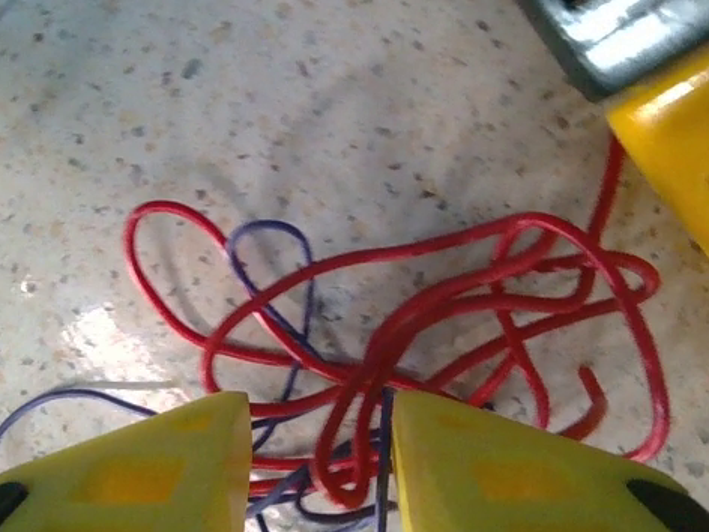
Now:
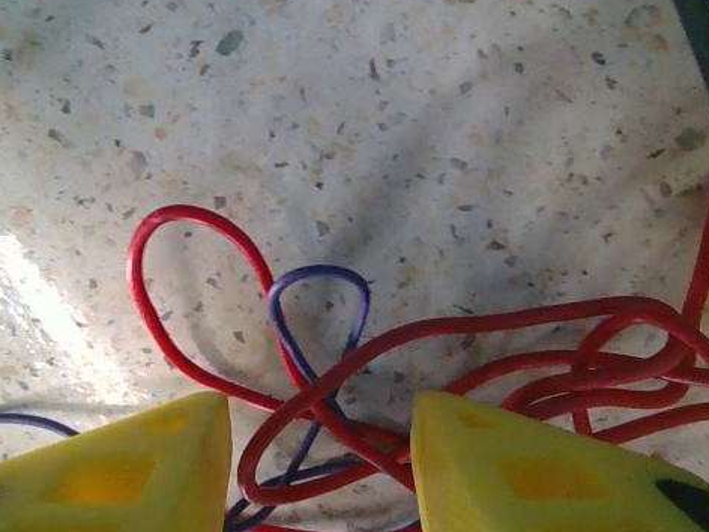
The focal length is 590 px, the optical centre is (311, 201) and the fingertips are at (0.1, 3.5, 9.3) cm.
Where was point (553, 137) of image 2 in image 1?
[457, 96]
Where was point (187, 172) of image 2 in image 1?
[173, 174]
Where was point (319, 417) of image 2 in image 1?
[298, 359]
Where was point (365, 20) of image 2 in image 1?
[290, 32]
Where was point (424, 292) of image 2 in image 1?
[374, 242]
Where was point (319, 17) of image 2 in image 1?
[255, 36]
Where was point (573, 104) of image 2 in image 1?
[467, 66]
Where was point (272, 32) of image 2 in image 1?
[222, 54]
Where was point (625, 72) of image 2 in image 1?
[507, 33]
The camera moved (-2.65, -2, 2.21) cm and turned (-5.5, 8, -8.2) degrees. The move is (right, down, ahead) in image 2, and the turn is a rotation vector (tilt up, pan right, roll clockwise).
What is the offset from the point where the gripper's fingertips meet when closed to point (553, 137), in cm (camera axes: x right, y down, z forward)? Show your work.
In image 1: (457, 96)
Lens distortion: small
Corrected for the turn = (457, 96) rotated by (5.5, -8, 8.2) degrees = (392, 56)
Disparity in x = 392 - 553 = -161 px
Pixels from centre = 392 - 311 = 81 px
Depth = (focal length * move right - pixels from centre * move ahead) / disparity = (590 * (-2.65) - 81 * 2.21) / (-161) = (-1563.5 - 179.01) / (-161) = -1742.51 / (-161) = 10.8 cm
Right of the camera = (x - centre x) * depth / focal length = (553 - 311) * 10.8 / 590 = 4.4 cm
Down from the camera = (y - centre y) * depth / focal length = (137 - 201) * 10.8 / 590 = -1.2 cm
Offset = (right, down, depth) - fingertips = (4.4, -1.2, 10.8) - (0.1, 3.5, 9.3) = (4.3, -4.7, 1.5) cm
Would the fingertips close on that exact spot? no
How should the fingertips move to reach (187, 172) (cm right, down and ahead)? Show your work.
In image 1: (173, 174)
Lens distortion: small
Corrected for the turn = (173, 174) rotated by (5.5, -8, 8.2) degrees = (91, 88)
Disparity in x = 91 - 187 = -96 px
Pixels from centre = 91 - 311 = -220 px
Depth = (focal length * move right - pixels from centre * move ahead) / disparity = (590 * (-2.65) - (-220) * 2.21) / (-96) = (-1563.5 - (-486.2)) / (-96) = -1077.3 / (-96) = 11.2 cm
Right of the camera = (x - centre x) * depth / focal length = (187 - 311) * 11.2 / 590 = -2.4 cm
Down from the camera = (y - centre y) * depth / focal length = (172 - 201) * 11.2 / 590 = -0.6 cm
Offset = (right, down, depth) - fingertips = (-2.4, -0.6, 11.2) - (0.1, 3.5, 9.3) = (-2.5, -4.1, 1.9) cm
Would the fingertips close on that exact spot? no
